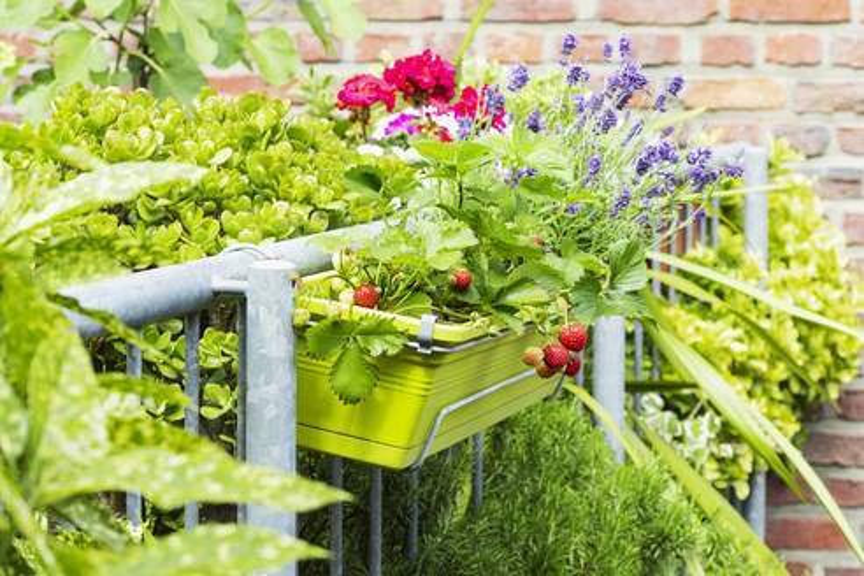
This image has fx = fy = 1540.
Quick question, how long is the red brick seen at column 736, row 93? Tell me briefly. I make the red brick seen at column 736, row 93 about 0.22 m.
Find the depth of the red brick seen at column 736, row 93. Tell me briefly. The red brick seen at column 736, row 93 sits about 3.40 m away.
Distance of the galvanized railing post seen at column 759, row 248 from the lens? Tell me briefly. Roughly 3.23 m.
